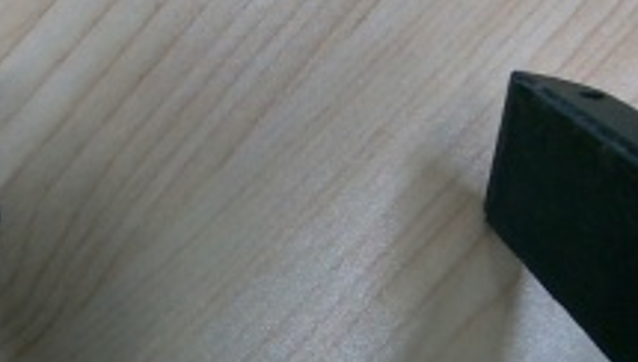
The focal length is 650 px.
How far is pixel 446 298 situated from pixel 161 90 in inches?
2.18

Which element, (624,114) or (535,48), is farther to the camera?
(535,48)

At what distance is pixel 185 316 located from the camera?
0.094m

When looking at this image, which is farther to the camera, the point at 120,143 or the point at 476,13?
the point at 476,13

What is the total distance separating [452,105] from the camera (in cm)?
11.5

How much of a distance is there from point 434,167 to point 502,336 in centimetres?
2.7

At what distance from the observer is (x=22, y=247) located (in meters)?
0.093

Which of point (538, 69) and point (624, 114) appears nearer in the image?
point (624, 114)

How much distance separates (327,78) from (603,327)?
5.5 centimetres

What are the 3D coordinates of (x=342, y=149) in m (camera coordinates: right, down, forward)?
(0.003, -0.005, 0.108)

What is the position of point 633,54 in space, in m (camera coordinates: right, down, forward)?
(0.055, -0.023, 0.125)

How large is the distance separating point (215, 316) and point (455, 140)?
4.9cm

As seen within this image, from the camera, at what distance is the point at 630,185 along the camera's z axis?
73mm

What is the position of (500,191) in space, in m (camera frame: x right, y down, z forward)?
(0.025, 0.001, 0.099)

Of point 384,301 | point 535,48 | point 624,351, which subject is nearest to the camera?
point 624,351

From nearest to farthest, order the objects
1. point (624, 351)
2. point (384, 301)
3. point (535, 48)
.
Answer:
point (624, 351)
point (384, 301)
point (535, 48)

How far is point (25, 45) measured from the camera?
104mm

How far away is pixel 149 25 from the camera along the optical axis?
11.0 centimetres

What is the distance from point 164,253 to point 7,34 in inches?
1.91

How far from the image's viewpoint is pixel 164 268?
0.315 ft

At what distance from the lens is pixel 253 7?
0.115 metres

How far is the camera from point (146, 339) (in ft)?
0.302
